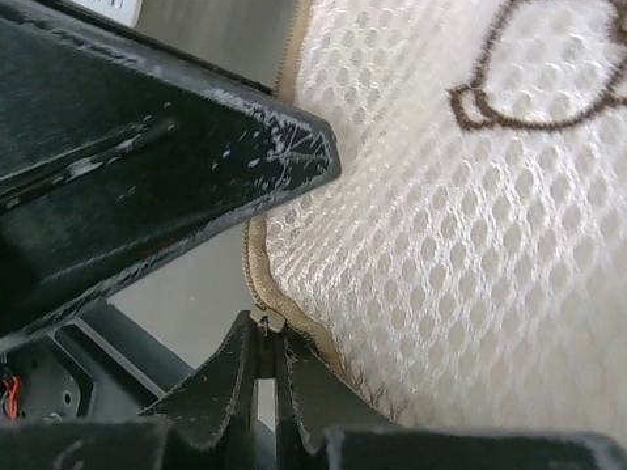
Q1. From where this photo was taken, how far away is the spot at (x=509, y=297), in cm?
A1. 9.9 centimetres

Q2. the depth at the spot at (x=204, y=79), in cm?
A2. 9.7 centimetres

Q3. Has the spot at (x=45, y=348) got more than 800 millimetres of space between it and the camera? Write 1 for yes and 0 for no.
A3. 0

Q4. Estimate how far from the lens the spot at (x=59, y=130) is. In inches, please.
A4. 3.6 inches

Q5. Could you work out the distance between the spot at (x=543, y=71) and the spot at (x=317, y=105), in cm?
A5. 4.3 centimetres

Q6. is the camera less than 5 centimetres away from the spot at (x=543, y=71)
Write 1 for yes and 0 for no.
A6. 0

